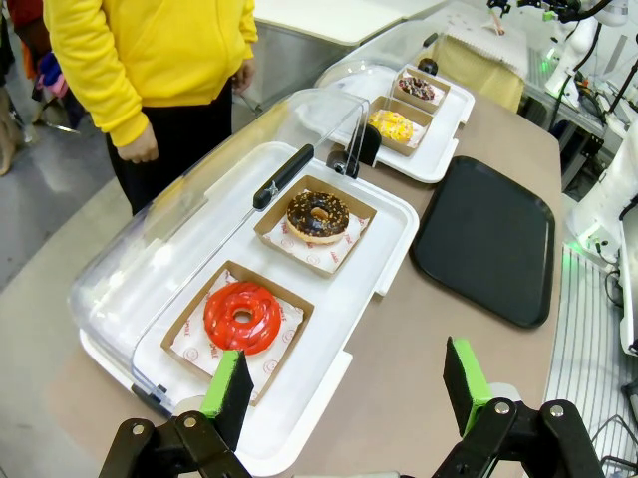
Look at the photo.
I want to know how far the surface at <25, 208> is from the camera. Answer in a sentence.
Answer:
The surface at <25, 208> lies at roughly 157.3 centimetres from the camera.
I want to know how far the surface at <379, 85> is from the camera. Answer in a sentence.
Answer:
The surface at <379, 85> lies at roughly 53.8 centimetres from the camera.
I want to know how far the surface at <374, 200> is from the camera. Answer in a sentence.
Answer:
The surface at <374, 200> lies at roughly 58.2 centimetres from the camera.
I want to know how far the surface at <114, 126> is from the camera. Answer in a sentence.
Answer:
The surface at <114, 126> lies at roughly 58.4 centimetres from the camera.
I want to know how far the surface at <57, 312> is from the camera. Answer in a sentence.
Answer:
The surface at <57, 312> lies at roughly 132.0 centimetres from the camera.
